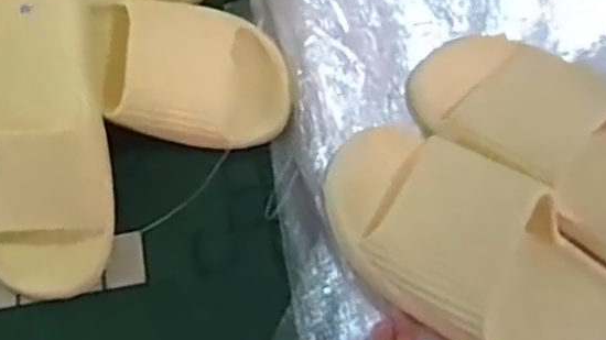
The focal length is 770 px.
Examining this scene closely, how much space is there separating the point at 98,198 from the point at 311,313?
6.69 inches

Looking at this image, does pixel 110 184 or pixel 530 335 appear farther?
pixel 110 184

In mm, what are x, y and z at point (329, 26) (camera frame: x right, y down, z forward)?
(20, -109, 574)

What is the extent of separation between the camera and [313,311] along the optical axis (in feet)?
1.767

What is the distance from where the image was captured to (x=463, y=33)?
0.593m

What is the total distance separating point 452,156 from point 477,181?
0.90 inches

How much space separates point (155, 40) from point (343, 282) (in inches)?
8.72

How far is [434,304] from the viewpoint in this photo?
1.666 ft

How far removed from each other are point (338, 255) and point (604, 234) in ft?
0.581

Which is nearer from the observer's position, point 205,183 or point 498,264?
point 498,264

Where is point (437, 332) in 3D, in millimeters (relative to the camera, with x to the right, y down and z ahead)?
(88, 106, 522)

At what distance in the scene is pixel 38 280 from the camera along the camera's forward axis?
21.04 inches

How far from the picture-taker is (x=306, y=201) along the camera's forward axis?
56.7 centimetres

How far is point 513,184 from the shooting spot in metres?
0.511

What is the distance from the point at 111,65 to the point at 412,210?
0.834 feet

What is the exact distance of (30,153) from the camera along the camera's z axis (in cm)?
52.1

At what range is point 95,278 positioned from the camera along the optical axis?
0.544 meters

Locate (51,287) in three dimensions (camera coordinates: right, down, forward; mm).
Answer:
(-175, 81, 535)

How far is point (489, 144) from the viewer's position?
1.800 feet

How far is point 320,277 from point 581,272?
17.1 centimetres
